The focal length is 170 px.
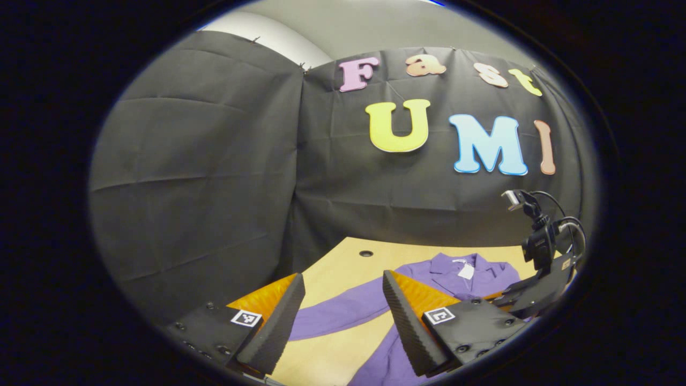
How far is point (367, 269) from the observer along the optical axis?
1.783ft

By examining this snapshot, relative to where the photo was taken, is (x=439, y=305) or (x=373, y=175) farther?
(x=373, y=175)

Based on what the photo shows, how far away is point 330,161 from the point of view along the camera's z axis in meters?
1.037

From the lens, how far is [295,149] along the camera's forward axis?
1175 mm

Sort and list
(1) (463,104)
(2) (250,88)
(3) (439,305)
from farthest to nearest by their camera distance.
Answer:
(2) (250,88), (1) (463,104), (3) (439,305)

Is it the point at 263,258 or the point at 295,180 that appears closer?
the point at 263,258

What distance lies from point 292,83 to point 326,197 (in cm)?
111.2

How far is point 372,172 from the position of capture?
90.3 centimetres

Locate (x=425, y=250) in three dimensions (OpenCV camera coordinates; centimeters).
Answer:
(36.6, 26.6, 65.9)

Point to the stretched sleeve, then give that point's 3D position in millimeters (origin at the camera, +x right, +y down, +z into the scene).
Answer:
[343,311], at (2, 322, 339)

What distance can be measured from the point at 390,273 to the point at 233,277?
38.38 inches

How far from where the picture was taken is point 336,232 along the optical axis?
103.0 cm

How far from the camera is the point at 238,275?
74.4 centimetres

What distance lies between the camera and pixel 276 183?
1.046m

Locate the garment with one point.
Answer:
(482, 273)

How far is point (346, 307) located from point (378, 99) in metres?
1.143

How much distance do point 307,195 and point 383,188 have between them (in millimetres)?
521

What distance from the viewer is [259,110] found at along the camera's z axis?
873 mm

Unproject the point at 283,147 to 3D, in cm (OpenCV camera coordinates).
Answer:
(-40.4, -38.3, 107.6)
